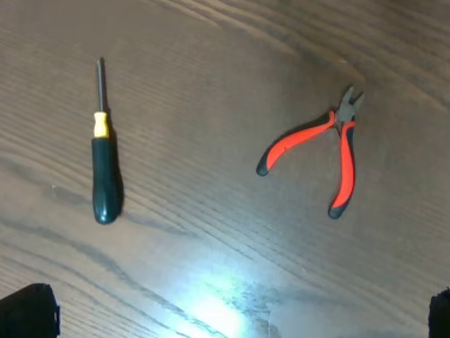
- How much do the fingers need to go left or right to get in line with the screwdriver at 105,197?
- Compared with the fingertips, the screwdriver at 105,197 sits off to the side by 120 mm left.
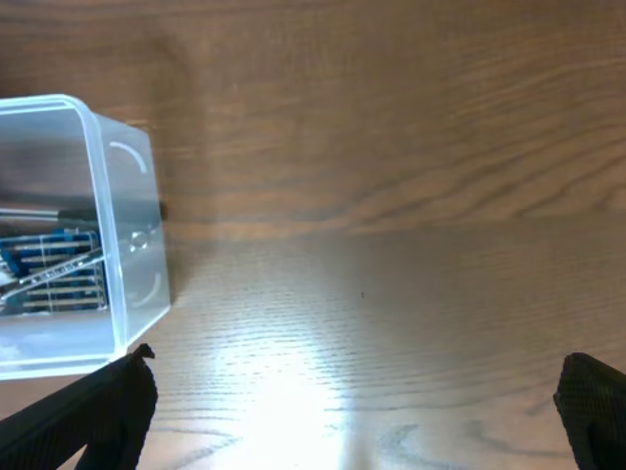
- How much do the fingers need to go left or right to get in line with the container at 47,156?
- Compared with the fingertips, the container at 47,156 sits off to the side by 271 mm left.
